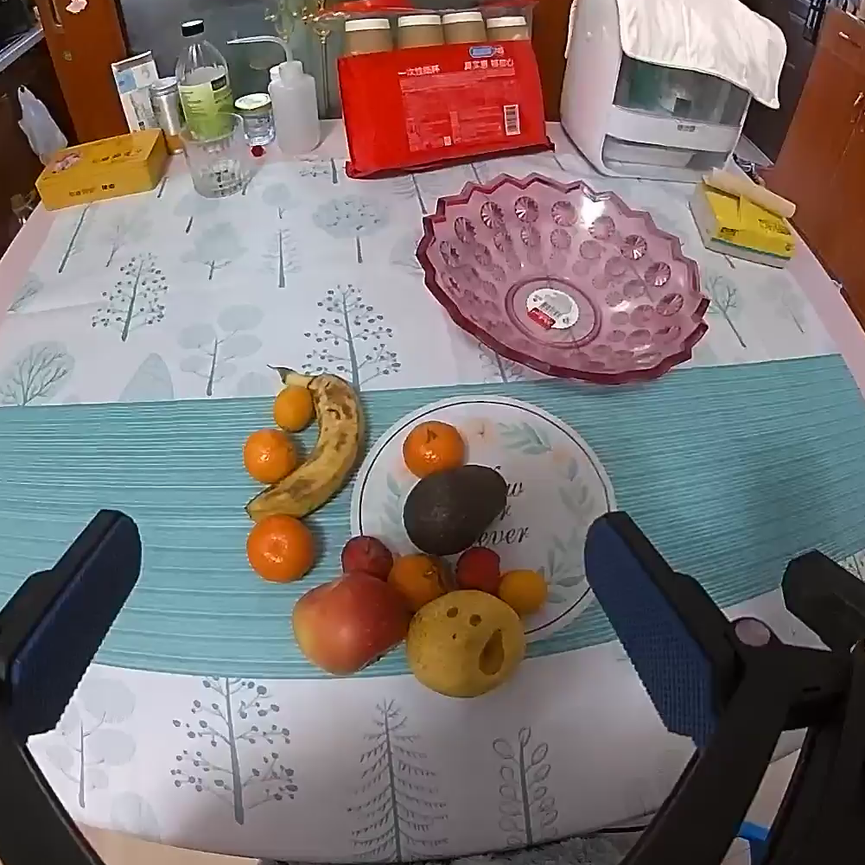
How wide does the dark avocado located at x=457, y=503 measure?
A: 7.2 cm
B: 3.3 cm
C: 4.9 cm
D: 2.2 cm
Answer:
A
The teal runner located at x=740, y=467 and the dark avocado located at x=457, y=503: distance?
A: 28.5 cm
B: 15.7 cm
Answer:
A
Let me know the depth of the dark avocado located at x=457, y=503.
A: 33.0 cm
B: 64.3 cm
Answer:
A
